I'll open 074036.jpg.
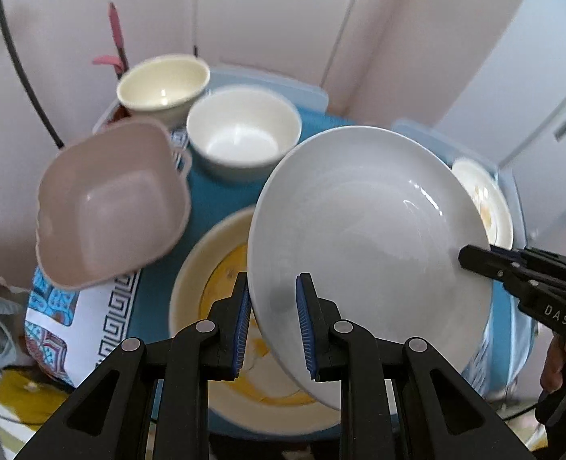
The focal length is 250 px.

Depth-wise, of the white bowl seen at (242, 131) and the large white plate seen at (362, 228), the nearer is the large white plate.
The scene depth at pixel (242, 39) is 104.4 cm.
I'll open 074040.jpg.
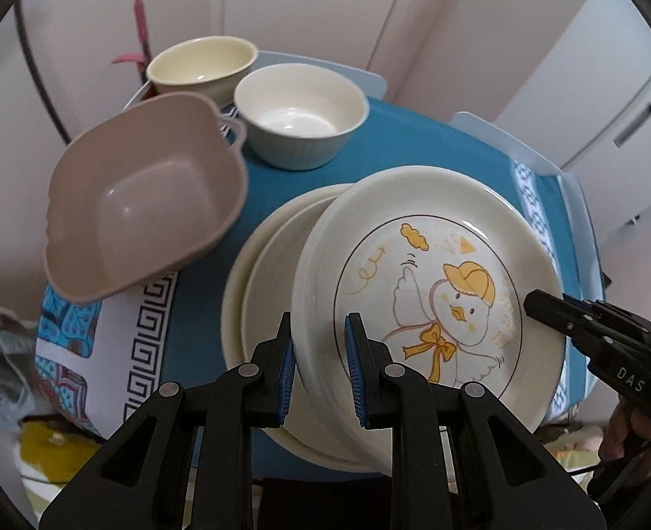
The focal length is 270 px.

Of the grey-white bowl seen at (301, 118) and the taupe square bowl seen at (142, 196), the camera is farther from the grey-white bowl.
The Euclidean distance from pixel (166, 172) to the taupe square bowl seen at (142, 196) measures 3.2 cm.
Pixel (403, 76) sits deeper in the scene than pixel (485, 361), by 93.5 cm.
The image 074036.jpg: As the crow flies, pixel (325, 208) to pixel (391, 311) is 8.4 cm.
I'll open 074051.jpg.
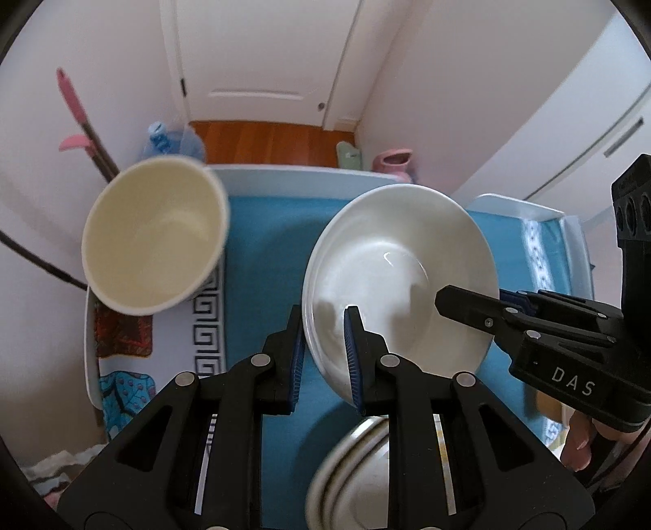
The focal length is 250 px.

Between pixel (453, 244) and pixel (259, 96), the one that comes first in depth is pixel (453, 244).
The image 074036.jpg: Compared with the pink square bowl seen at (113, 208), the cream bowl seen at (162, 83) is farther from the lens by 5.5 cm.
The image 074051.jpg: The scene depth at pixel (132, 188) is 15.1 cm.
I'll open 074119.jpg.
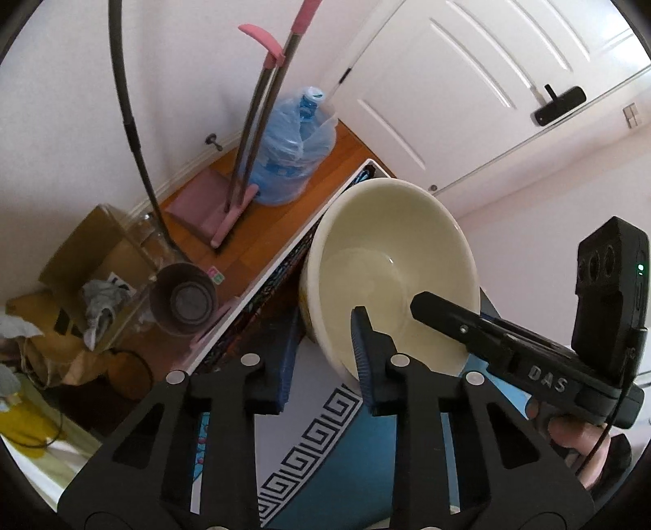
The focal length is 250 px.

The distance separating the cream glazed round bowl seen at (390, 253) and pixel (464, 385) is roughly 11.5 cm.
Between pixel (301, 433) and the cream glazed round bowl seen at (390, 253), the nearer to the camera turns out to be pixel (301, 433).
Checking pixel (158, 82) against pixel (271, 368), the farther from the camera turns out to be pixel (158, 82).
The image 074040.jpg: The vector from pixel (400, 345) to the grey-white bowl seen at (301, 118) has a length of 23.4 cm.
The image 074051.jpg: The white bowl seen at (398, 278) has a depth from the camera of 16.0 cm.
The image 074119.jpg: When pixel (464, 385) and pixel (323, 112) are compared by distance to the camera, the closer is pixel (464, 385).
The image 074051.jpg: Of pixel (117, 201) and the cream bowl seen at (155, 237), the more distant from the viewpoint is the cream bowl seen at (155, 237).
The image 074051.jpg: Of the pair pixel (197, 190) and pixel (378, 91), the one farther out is pixel (378, 91).
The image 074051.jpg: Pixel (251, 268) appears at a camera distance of 19.2 cm.
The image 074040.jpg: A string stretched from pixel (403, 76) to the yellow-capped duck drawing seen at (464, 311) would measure 139.2 cm.
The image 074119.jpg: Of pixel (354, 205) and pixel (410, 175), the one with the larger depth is pixel (410, 175).
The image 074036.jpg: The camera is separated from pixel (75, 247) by 18.2 cm.
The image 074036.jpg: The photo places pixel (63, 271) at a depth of 15.2 cm.
